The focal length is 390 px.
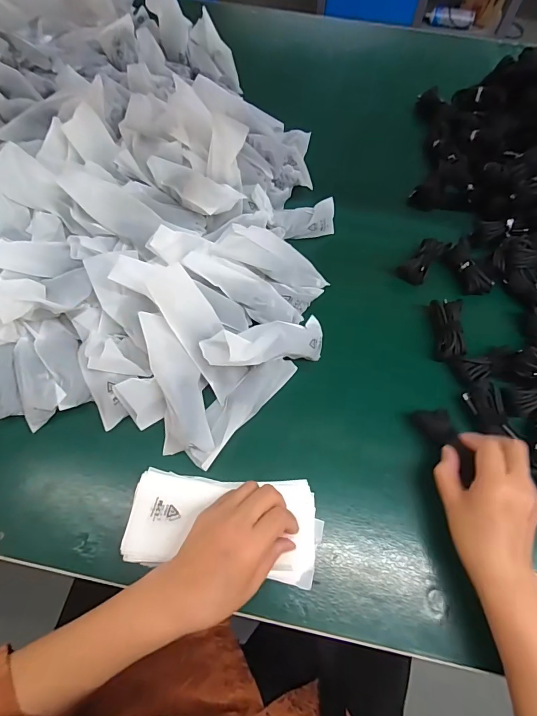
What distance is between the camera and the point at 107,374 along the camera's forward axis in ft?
1.372

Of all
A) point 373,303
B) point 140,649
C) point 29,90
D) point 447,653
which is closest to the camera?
point 140,649

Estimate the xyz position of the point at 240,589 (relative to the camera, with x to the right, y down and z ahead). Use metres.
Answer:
(-0.023, 0.184, 0.307)

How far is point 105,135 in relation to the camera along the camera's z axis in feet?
1.529

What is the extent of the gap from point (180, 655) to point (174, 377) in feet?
0.880

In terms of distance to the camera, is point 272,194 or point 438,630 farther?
point 272,194

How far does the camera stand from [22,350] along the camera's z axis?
1.388ft

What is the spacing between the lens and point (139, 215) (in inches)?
17.04

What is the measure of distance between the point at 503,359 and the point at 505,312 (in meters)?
0.097

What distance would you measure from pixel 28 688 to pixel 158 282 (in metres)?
0.338

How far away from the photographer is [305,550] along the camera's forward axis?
0.367m

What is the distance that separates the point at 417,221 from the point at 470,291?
140 millimetres

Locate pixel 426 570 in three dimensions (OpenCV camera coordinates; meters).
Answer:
(0.153, 0.206, 0.374)

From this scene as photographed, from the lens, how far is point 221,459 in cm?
43.3

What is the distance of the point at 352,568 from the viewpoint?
373 millimetres

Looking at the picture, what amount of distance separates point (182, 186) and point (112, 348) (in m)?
0.209

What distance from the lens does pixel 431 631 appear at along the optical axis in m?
0.354

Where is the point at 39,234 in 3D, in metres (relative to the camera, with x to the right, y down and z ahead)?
(-0.265, -0.143, 0.446)

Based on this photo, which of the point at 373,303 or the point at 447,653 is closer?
the point at 447,653

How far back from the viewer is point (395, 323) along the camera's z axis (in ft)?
1.636

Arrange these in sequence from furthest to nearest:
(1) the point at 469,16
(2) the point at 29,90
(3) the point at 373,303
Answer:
(1) the point at 469,16 → (2) the point at 29,90 → (3) the point at 373,303

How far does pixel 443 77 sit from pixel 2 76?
2.408 ft

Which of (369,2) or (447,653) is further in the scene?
(369,2)
